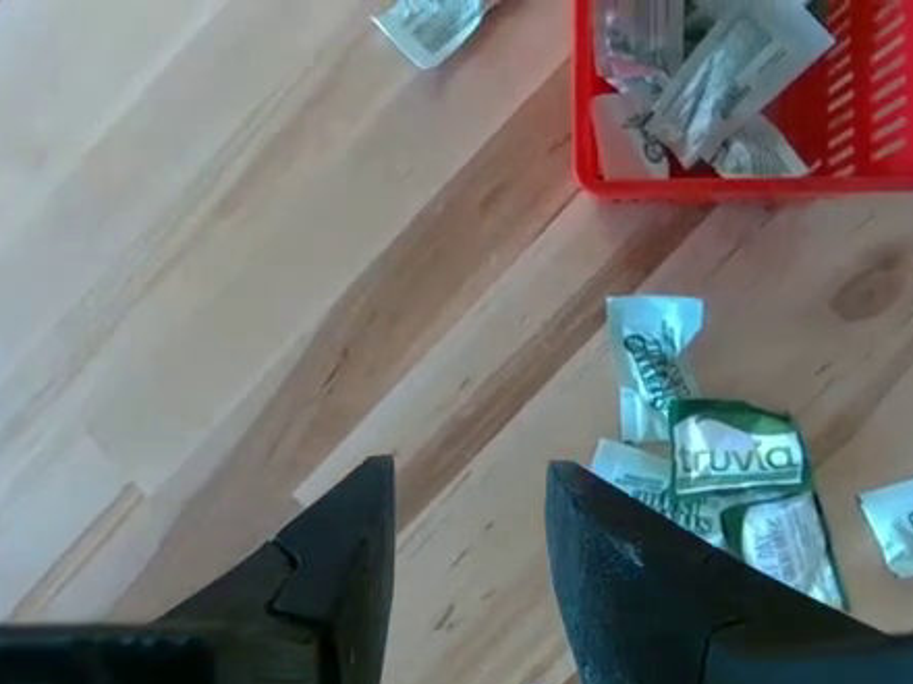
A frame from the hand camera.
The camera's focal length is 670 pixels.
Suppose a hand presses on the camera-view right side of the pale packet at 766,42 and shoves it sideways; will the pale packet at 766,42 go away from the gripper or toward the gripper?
toward the gripper
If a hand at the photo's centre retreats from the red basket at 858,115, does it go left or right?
left
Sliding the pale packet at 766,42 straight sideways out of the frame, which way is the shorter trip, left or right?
right
